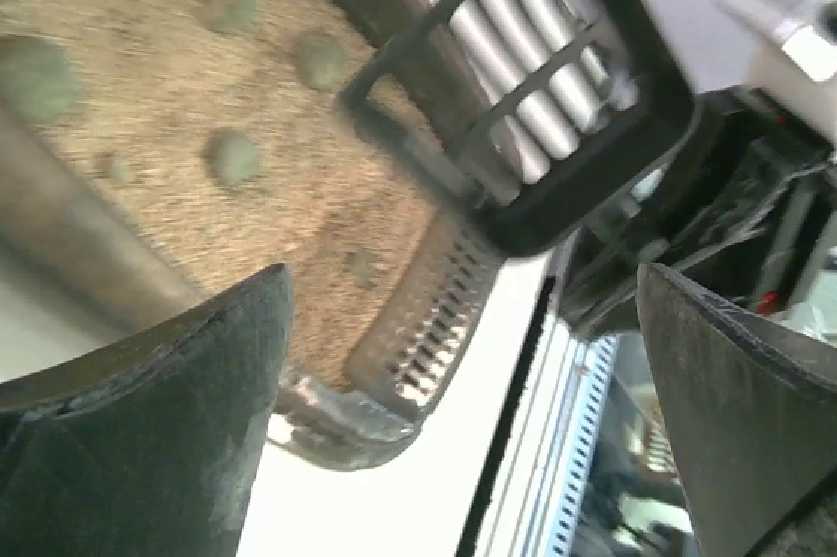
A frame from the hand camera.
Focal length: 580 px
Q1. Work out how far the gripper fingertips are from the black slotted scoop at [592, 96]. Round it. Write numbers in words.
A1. four inches

